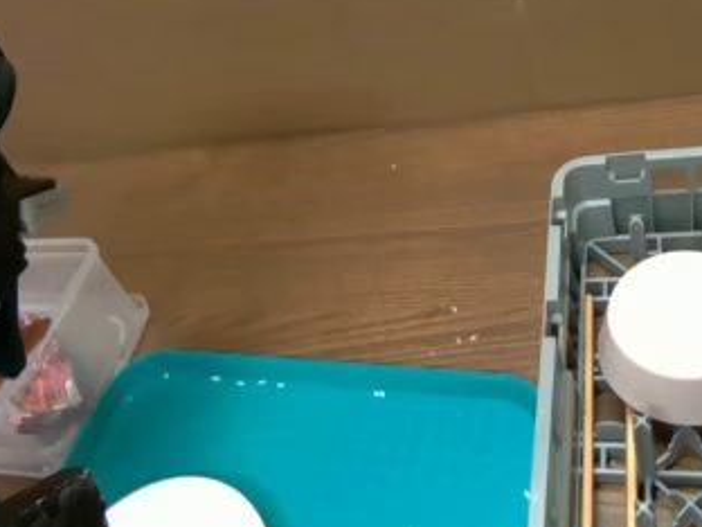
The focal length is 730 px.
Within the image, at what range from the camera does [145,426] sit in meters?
0.67

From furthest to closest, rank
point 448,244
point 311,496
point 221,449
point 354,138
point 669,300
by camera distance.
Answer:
1. point 354,138
2. point 448,244
3. point 221,449
4. point 311,496
5. point 669,300

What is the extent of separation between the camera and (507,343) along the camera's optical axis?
58.5 cm

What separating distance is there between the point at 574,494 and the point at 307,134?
535 millimetres

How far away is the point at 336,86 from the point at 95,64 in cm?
28.2

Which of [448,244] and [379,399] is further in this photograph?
[448,244]

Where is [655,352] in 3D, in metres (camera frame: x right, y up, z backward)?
(0.188, -0.055, -0.430)

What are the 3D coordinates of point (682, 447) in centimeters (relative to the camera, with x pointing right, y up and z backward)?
(21.9, -12.1, -45.9)

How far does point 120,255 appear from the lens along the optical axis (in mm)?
841

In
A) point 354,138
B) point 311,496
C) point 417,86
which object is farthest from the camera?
point 354,138

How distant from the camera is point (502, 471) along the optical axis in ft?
1.69

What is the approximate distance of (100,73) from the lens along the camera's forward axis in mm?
874

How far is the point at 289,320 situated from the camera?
27.09 inches

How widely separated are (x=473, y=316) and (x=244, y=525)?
241 mm

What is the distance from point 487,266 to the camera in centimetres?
64.3

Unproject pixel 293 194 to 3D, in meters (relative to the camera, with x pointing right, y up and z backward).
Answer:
(-0.059, 0.075, -0.806)

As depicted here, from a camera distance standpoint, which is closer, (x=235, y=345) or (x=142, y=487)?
(x=142, y=487)

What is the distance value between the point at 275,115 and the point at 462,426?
456 mm

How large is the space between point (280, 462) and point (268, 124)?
427 millimetres

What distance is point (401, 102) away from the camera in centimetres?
79.2

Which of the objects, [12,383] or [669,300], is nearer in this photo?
[669,300]

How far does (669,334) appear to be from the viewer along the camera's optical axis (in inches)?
17.01

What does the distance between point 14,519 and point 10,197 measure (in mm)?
437
